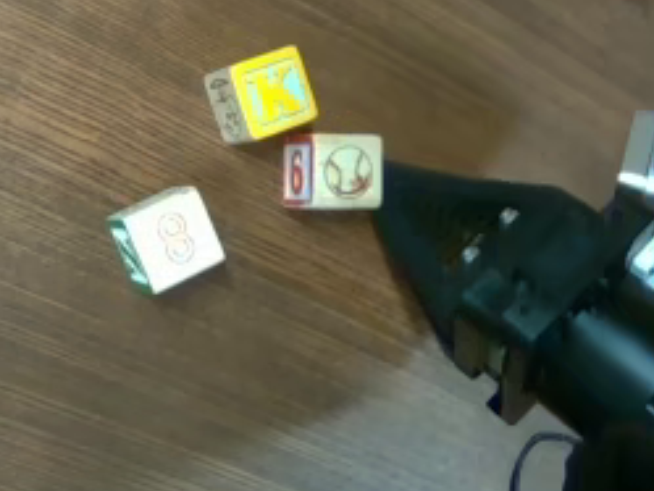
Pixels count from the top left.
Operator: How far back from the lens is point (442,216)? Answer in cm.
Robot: 34cm
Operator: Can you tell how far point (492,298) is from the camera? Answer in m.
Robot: 0.29m
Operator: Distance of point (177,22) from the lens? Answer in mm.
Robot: 331mm
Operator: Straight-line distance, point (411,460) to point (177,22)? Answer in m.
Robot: 0.21m
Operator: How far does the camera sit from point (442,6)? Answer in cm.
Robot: 39cm
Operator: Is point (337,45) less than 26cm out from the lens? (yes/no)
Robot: no
